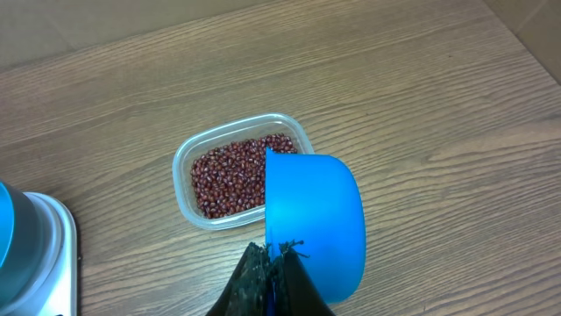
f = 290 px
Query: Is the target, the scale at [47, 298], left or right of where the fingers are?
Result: left
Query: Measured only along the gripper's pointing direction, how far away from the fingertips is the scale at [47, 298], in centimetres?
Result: 14.8 cm
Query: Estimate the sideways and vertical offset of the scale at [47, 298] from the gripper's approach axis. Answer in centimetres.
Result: 25.9 cm to the left, 20.6 cm down
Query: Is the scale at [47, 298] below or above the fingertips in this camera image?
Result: below
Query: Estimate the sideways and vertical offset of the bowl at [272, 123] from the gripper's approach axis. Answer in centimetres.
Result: 0.9 cm to the left, 3.8 cm down
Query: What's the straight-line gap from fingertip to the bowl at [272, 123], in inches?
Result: 10.6 in
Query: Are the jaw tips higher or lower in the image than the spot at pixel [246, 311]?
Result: higher
